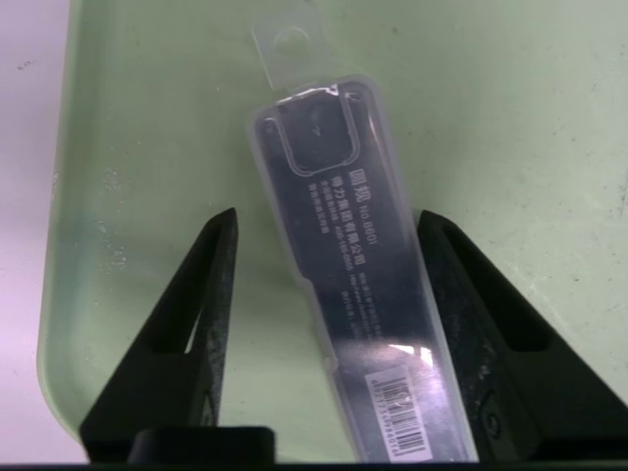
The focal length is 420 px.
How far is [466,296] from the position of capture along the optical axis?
3.80 inches

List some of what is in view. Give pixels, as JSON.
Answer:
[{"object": "clear plastic case", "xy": [355, 282]}]

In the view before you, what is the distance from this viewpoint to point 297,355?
134 mm

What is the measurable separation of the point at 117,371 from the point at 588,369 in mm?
89

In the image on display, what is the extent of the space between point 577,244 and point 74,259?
149 millimetres

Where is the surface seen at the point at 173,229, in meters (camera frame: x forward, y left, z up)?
(0.123, 0.042, 0.002)

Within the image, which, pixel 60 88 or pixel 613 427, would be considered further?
pixel 60 88

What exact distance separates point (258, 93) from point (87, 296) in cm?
8.2

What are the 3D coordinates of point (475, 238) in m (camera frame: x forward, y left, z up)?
(0.123, -0.046, -0.001)

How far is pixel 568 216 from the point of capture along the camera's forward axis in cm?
12.1

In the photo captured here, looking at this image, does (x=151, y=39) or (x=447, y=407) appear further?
(x=447, y=407)

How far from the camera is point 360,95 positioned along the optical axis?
0.362 ft

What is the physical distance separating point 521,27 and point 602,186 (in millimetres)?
48

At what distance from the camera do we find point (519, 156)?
0.381ft

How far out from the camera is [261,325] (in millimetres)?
131

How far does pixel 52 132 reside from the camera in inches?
4.65

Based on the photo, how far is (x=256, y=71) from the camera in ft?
0.364

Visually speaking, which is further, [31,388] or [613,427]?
[31,388]
